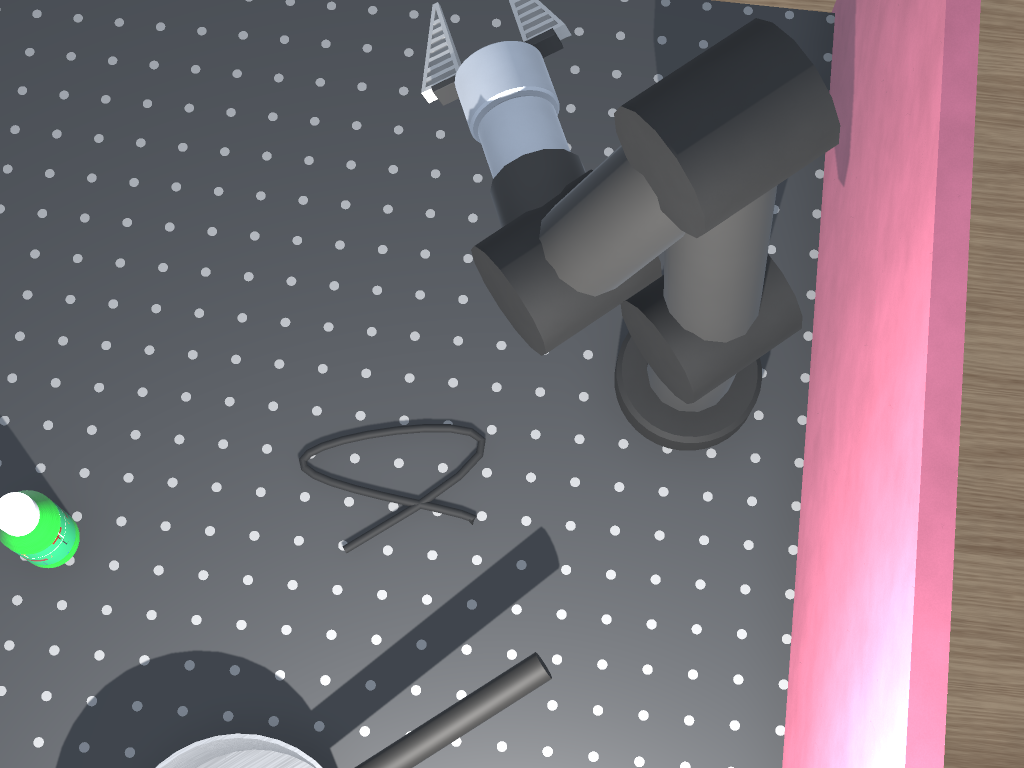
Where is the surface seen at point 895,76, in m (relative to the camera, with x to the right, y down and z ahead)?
(0.252, -0.202, 1.221)

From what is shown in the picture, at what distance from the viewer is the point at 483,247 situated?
3.934 ft

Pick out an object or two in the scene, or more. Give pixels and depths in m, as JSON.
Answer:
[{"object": "bottle", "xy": [37, 529], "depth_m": 1.343}]

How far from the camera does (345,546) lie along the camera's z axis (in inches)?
56.21

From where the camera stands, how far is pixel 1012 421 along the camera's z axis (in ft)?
7.153

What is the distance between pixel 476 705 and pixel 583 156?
0.476m

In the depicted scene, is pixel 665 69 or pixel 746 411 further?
pixel 665 69

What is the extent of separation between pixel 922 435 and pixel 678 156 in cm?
20.2

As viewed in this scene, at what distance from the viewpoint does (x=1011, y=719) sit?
2093 millimetres

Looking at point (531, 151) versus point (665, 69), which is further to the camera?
point (665, 69)

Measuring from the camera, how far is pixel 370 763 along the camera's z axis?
4.254ft

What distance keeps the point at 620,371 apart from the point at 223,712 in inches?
15.70

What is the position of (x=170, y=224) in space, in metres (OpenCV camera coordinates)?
(-0.276, -0.129, 1.499)

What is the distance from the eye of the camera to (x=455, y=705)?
129.7 cm

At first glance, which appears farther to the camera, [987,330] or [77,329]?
[987,330]

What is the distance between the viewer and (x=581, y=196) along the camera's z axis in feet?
3.725

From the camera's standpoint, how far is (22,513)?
1328mm

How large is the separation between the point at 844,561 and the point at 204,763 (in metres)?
0.508
